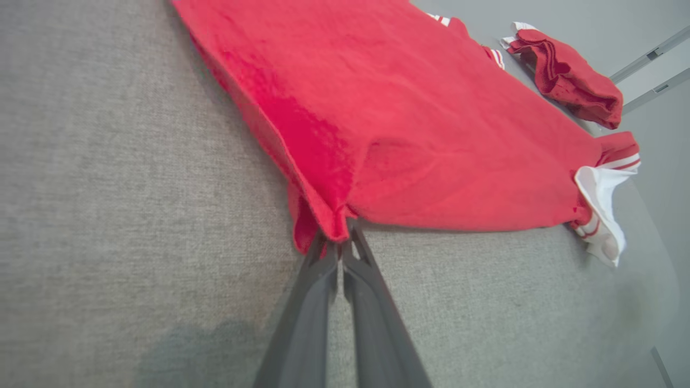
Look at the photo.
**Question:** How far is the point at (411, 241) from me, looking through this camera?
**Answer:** 14.6 centimetres

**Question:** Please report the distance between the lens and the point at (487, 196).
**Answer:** 16.8 centimetres

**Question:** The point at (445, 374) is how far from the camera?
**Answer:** 13.1 centimetres

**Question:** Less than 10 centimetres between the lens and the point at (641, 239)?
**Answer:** No

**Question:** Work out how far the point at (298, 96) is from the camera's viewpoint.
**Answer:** 11.8 centimetres

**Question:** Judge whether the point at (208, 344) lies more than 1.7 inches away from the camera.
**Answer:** Yes

